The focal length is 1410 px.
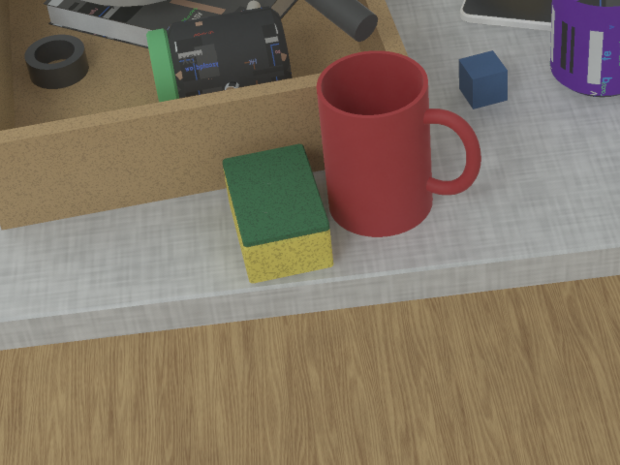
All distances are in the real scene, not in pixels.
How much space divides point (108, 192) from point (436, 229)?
23.1cm

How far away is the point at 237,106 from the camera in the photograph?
963 mm

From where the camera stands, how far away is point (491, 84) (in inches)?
40.97

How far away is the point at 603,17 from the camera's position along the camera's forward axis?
99.4cm

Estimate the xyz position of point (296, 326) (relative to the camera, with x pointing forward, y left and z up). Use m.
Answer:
(2.133, 0.020, -0.142)

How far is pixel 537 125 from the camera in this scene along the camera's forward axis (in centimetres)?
103.0

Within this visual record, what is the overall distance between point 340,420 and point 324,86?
1123 millimetres

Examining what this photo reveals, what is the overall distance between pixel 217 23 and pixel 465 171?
0.742 feet

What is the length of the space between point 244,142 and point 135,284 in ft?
0.416

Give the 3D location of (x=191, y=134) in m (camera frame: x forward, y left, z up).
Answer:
(0.971, 0.081, 0.067)

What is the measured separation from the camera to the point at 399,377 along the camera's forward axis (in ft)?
6.695

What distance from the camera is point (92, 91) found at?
110.4 centimetres

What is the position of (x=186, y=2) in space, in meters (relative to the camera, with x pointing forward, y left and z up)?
(1.147, 0.100, 0.186)

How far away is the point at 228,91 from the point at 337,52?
171mm

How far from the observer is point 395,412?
199.3cm

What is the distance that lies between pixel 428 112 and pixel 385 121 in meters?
0.036

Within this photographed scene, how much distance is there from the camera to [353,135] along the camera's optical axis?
0.901m

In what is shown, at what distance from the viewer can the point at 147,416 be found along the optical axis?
2.030m
